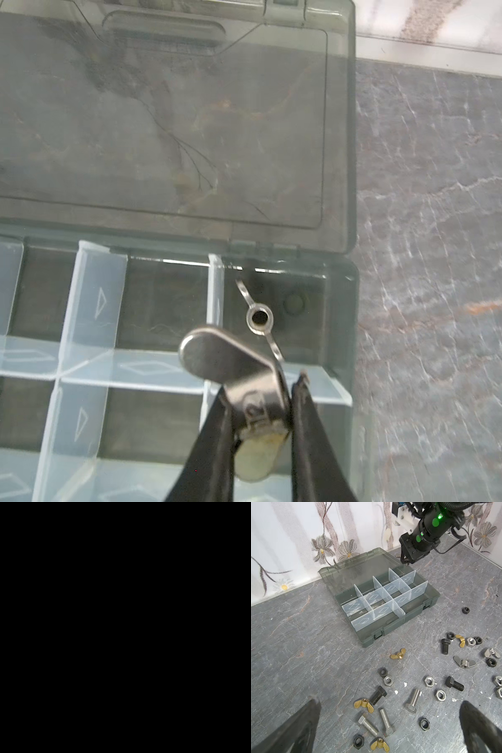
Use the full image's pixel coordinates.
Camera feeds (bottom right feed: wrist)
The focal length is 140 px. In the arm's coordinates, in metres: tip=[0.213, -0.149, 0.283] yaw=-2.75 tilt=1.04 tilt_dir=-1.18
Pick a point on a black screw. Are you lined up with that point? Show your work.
Black screw: pixel (378, 695)
Spot straight below the gripper: (387, 718)
Offset right in the picture: about -0.020 m
Offset up in the picture: about 0.045 m
Picture right, in the arm's axes = (cos(yaw), sin(yaw)) = (cos(-2.75), sin(-2.75)) = (-0.924, -0.382)
Picture up, in the arm's axes = (-sin(yaw), cos(yaw)) = (0.382, -0.924)
Move = offset right * picture right + offset up * picture up = -0.020 * (-0.924, -0.382) + 0.045 * (0.382, -0.924) = (0.036, -0.034) m
New position = tip + move = (0.213, -0.149) + (0.036, -0.034) = (0.249, -0.183) m
Distance to move = sqrt(0.036^2 + (-0.034)^2) = 0.050 m
Lined up (within 0.02 m)? 0.050 >= 0.02, so no
